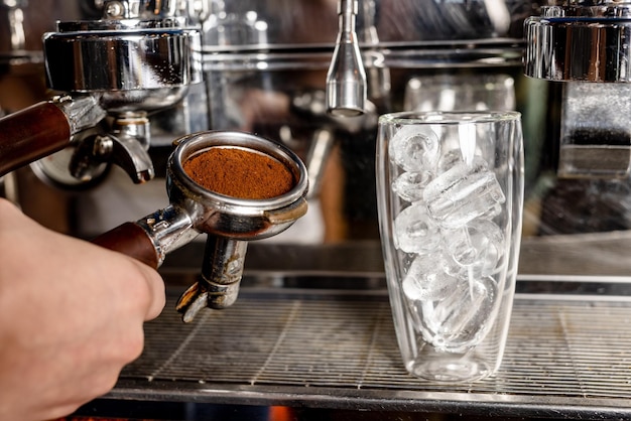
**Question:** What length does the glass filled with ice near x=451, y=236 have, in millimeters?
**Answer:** 149mm

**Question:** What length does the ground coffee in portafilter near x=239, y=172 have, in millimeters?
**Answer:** 58mm

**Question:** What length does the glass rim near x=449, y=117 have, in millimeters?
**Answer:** 80mm

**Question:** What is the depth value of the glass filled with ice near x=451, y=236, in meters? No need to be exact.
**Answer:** 0.69m

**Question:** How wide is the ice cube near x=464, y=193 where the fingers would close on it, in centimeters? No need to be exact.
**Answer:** 3cm

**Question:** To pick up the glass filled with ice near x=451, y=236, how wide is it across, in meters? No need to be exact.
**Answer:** 0.08m

